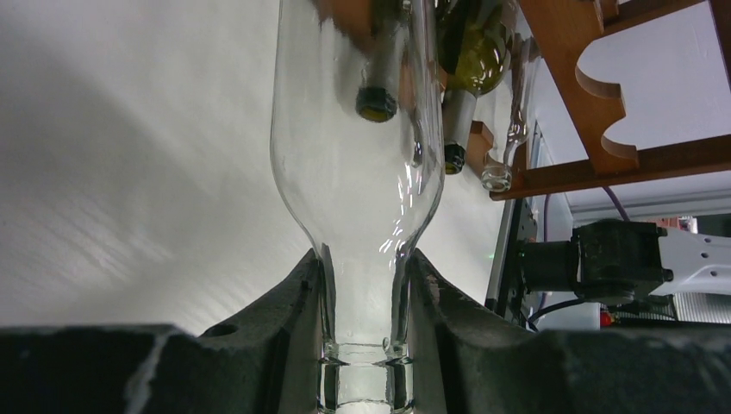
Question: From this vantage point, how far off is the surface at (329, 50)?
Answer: 11.3 centimetres

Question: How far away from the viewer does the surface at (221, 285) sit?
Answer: 17.9 centimetres

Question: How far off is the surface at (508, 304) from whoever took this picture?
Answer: 42.9 centimetres

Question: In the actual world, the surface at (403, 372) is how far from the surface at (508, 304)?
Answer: 36.2 centimetres

